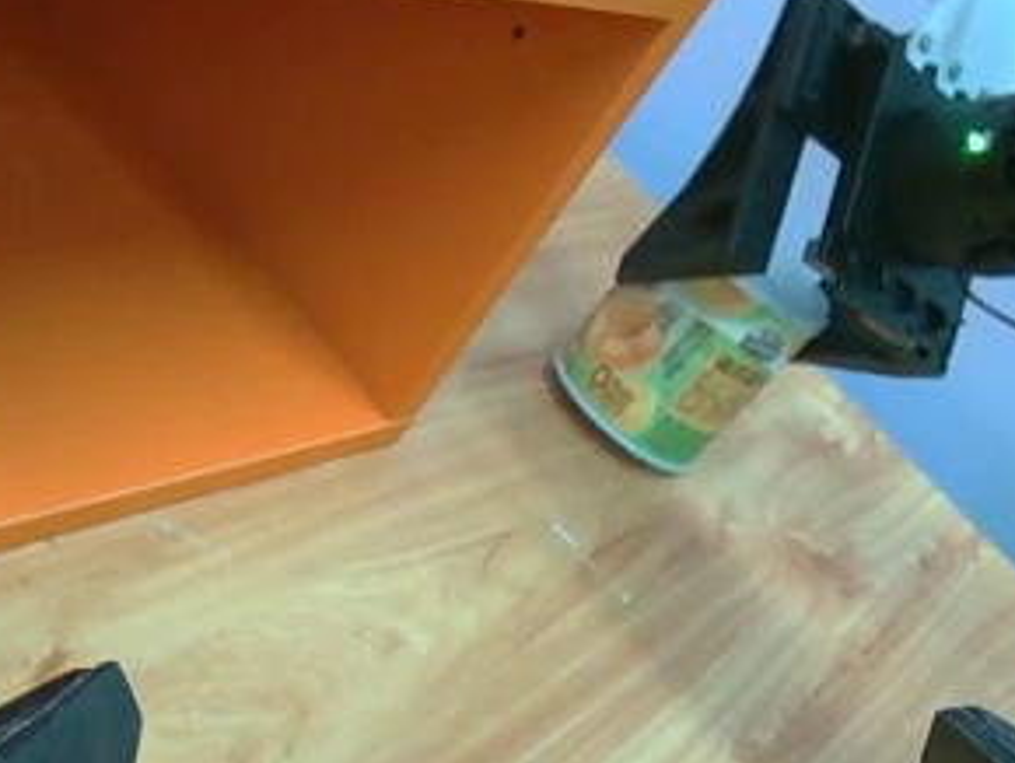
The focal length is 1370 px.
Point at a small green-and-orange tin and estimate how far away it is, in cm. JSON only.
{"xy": [684, 372], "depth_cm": 53.4}
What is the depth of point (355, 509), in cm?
45.1
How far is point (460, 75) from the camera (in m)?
0.42
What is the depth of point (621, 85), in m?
0.39
